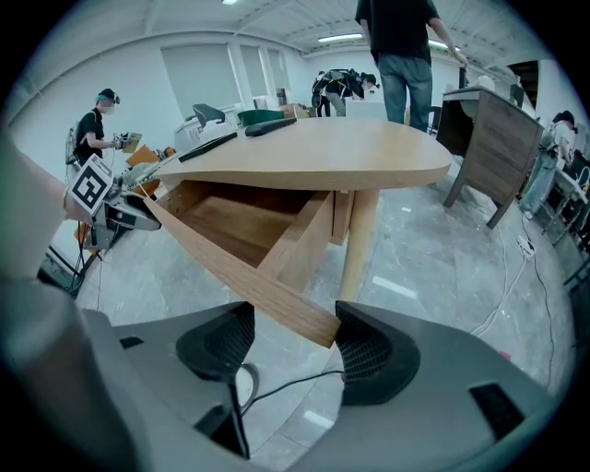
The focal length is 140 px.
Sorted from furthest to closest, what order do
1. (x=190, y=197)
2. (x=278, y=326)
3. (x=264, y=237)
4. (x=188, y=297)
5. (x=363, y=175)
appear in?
(x=188, y=297), (x=278, y=326), (x=190, y=197), (x=264, y=237), (x=363, y=175)

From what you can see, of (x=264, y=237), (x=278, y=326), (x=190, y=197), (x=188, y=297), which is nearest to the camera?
(x=264, y=237)

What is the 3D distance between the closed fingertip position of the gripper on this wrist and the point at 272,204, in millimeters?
128

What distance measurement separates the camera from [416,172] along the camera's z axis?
0.257ft

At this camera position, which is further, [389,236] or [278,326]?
[389,236]

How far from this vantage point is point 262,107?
2.993 m

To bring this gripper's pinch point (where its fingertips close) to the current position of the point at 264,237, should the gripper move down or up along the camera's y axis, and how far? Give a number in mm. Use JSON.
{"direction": "up", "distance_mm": 50}

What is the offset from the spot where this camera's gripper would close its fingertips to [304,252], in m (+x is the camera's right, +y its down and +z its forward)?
(0.016, -0.039, 0.004)

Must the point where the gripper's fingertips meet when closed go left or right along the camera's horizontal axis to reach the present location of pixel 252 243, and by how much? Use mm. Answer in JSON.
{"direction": "left", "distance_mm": 40}

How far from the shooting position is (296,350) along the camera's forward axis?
347 millimetres

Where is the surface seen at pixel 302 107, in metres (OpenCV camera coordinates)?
(0.258, -3.593, 3.106)

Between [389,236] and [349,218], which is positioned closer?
[349,218]

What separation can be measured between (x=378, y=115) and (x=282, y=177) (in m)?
1.985

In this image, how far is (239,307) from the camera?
0.258 ft

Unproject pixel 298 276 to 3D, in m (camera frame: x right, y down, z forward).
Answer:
(0.004, 0.035, 0.113)

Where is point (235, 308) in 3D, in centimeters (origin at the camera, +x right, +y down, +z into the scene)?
(-3.5, 4.5, 7.5)

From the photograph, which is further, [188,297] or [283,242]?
[188,297]

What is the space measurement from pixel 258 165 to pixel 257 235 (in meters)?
0.077

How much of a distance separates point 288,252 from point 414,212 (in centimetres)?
88.4

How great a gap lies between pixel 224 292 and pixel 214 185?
43.3 cm

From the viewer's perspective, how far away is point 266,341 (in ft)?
1.229

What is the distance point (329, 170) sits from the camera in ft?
0.287

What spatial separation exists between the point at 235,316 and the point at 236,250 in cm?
9.4

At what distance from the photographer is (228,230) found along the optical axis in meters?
0.170

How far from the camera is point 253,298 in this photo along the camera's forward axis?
79 mm

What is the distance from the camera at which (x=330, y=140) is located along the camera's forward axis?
0.475 ft

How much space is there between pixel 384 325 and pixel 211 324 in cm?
8.1
